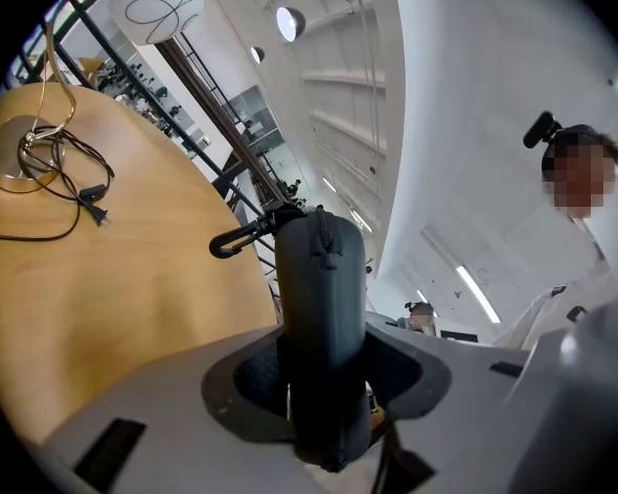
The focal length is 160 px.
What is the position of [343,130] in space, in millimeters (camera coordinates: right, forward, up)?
(905, 3738, 3259)

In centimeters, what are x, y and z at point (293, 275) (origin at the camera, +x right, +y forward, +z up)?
(-0.7, 7.0, -1.3)

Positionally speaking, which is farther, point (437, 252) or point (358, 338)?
point (437, 252)

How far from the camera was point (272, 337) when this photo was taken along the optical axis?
2.88 inches

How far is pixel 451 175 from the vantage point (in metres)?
1.925

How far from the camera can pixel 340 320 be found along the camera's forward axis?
0.065 meters

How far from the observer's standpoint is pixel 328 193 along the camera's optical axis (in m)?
6.629

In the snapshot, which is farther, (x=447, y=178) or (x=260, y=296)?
(x=447, y=178)

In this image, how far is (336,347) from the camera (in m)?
0.064

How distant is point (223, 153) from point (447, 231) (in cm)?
569.5

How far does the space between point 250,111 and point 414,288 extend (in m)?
8.596

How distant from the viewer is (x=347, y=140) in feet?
12.844

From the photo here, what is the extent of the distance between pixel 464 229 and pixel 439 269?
169.4cm

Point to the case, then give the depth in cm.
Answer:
[320,295], 6.5 cm

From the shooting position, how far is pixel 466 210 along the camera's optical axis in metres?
1.994

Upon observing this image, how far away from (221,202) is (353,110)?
407.9cm

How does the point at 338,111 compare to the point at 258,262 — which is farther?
the point at 338,111

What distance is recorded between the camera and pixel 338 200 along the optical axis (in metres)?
6.533

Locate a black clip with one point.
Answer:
[230, 241]
